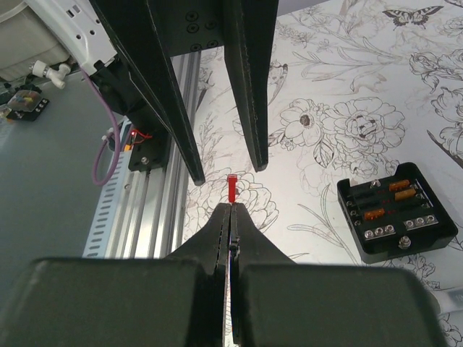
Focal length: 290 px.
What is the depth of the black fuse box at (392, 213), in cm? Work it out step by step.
Actual span: about 8.8 cm
Opposite edges: (349, 225), (438, 201)
Span in the image = sqrt((438 - 349)^2 + (225 - 201)^2) = 92 px
Distance = focal length * actual span / span in the image = 290 * 8.8 / 92 = 27.7 cm
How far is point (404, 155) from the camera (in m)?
0.349
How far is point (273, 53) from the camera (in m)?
0.550
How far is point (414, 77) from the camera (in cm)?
41.0
